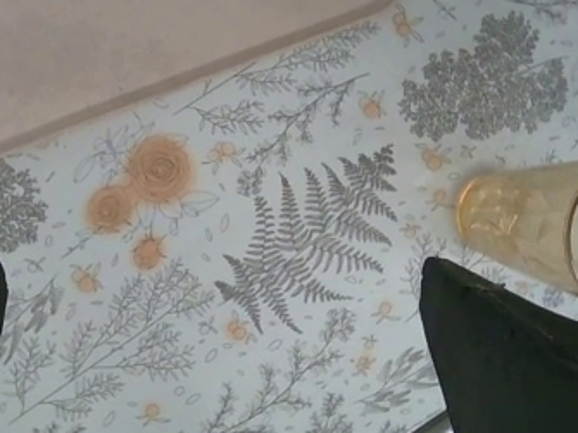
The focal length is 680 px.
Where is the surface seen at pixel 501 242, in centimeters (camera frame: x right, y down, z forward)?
(13.0, 1.5, 43.8)

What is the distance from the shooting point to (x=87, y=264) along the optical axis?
1.432ft

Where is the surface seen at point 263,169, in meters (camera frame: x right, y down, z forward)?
(-0.018, -0.032, 0.463)

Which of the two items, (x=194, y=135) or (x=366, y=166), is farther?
(x=366, y=166)

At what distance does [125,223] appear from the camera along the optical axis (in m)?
0.441

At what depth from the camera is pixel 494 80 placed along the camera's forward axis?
0.503 meters

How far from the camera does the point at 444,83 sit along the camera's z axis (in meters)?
0.493

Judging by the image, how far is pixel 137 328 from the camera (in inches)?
17.69

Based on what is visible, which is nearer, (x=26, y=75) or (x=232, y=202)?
(x=26, y=75)

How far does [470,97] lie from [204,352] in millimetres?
261

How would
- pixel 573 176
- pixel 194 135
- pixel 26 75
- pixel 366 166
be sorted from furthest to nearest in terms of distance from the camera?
pixel 366 166 → pixel 194 135 → pixel 26 75 → pixel 573 176

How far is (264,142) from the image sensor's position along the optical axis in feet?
1.514

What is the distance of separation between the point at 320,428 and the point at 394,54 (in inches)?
10.59

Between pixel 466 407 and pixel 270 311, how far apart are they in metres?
0.351

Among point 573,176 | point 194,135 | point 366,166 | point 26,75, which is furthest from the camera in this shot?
point 366,166

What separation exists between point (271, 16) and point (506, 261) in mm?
220

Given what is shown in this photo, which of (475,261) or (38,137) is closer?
(38,137)

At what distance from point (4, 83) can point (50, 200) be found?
8.1 cm

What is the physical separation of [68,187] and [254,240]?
0.428 feet

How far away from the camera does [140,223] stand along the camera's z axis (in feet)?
1.455

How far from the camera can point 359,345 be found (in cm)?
49.4

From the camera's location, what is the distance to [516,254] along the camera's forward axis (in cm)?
42.7

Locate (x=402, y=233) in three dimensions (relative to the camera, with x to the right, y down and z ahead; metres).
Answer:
(0.079, 0.012, 0.495)
